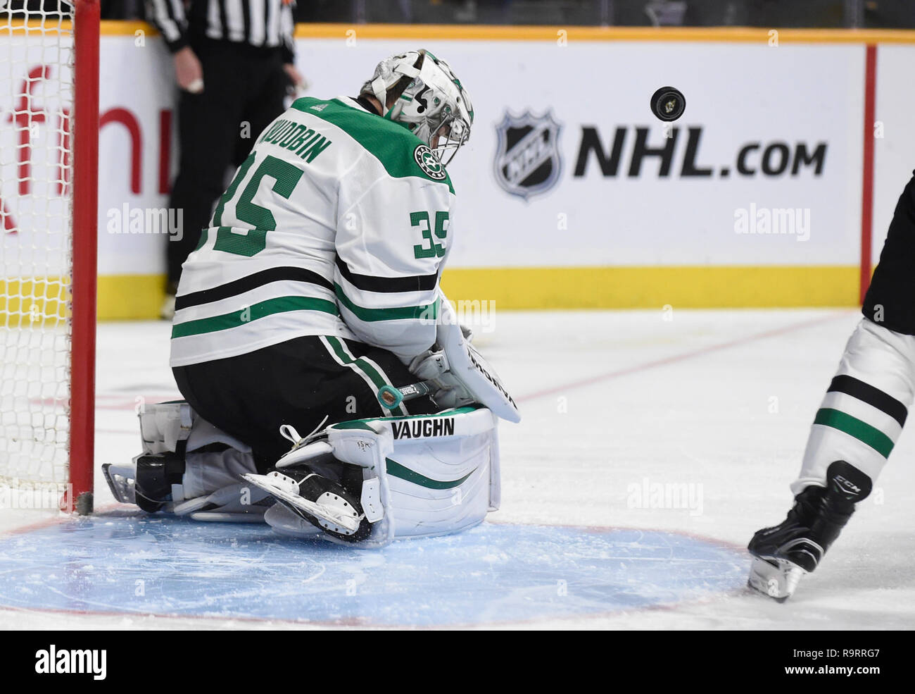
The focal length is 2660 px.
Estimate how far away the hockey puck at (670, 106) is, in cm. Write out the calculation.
Edges: (668, 86), (668, 122)
Real size: about 6.3 cm
Size in pixels = 122 - 86 = 36 px
Depth = focal length * real size / size in pixels = 2660 * 6.3 / 36 = 465.5 cm
